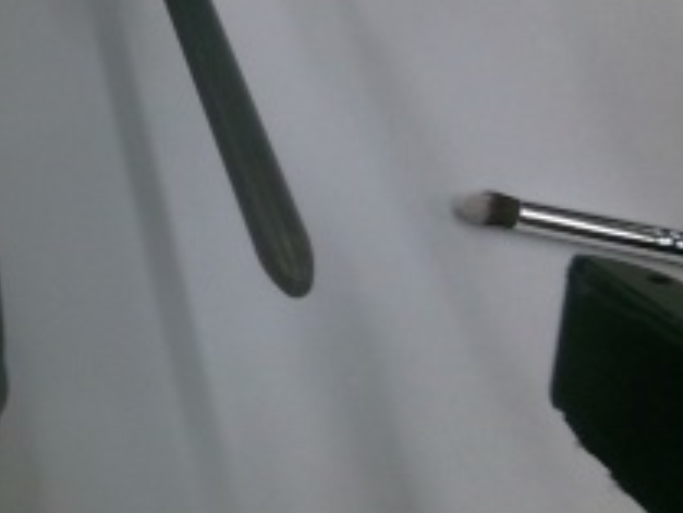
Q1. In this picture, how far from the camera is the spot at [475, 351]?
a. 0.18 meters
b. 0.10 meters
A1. a. 0.18 meters

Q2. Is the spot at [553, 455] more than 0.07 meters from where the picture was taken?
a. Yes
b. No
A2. a. Yes

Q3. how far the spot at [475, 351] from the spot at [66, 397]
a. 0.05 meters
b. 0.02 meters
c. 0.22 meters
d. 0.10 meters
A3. d. 0.10 meters

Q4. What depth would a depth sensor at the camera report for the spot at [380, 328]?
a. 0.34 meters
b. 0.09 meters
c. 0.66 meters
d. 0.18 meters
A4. d. 0.18 meters

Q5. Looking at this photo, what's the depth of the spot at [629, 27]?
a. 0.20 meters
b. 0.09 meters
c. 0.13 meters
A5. a. 0.20 meters

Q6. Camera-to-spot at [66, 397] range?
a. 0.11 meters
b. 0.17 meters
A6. b. 0.17 meters

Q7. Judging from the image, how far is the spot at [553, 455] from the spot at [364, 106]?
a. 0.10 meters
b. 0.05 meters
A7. a. 0.10 meters

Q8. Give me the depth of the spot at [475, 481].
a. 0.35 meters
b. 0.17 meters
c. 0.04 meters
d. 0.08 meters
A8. b. 0.17 meters

